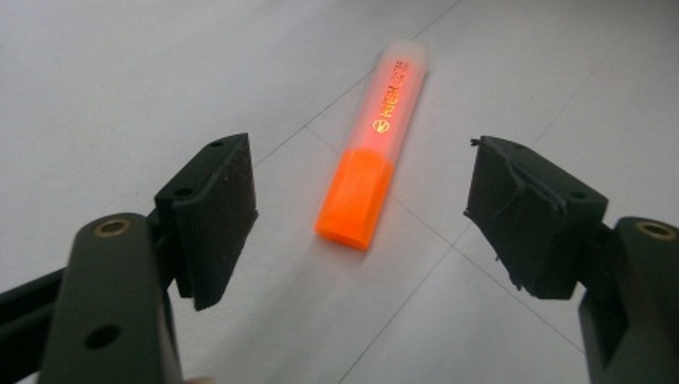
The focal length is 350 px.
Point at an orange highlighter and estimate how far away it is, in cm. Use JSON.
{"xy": [357, 192], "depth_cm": 14.7}
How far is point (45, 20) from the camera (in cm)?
21.2
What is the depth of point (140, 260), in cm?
6.7
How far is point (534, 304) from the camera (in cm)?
14.1
